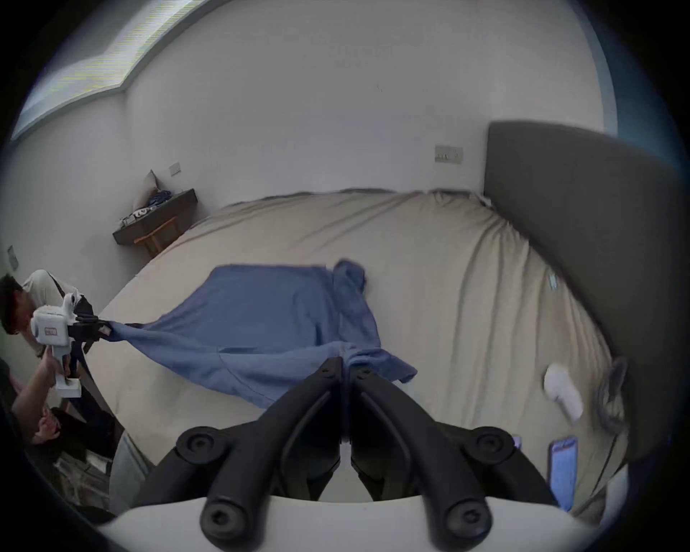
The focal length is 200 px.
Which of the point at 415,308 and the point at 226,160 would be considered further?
the point at 226,160

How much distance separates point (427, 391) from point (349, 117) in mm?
1320

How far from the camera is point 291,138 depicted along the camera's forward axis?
3.591 ft

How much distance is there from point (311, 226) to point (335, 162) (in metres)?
0.595

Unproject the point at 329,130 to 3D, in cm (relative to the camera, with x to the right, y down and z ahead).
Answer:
(-9.4, -88.5, 103.7)

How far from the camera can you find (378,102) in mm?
884

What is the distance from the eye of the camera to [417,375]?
1.040 ft

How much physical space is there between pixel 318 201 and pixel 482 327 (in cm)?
105.6

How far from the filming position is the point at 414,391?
295mm

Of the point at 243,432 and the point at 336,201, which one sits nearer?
the point at 243,432

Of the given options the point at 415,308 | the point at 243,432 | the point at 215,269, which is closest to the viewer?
the point at 243,432

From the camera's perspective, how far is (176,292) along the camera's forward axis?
59.5 centimetres

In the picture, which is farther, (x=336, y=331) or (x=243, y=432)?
(x=336, y=331)

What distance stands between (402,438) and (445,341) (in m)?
0.367

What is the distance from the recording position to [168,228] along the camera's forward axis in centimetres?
123.7

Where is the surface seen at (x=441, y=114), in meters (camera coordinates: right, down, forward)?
(0.559, -0.933, 0.847)

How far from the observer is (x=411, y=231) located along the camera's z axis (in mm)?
736

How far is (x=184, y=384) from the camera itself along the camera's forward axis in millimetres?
317

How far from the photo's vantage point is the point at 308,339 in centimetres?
39.3

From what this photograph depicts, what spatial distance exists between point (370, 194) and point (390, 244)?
0.621 metres

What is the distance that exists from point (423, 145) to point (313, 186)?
2.480 ft

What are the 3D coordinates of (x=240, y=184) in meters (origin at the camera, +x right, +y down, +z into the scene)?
(-0.796, -0.708, 1.339)

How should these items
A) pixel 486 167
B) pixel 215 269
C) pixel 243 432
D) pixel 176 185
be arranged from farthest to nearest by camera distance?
pixel 176 185 > pixel 486 167 > pixel 215 269 > pixel 243 432
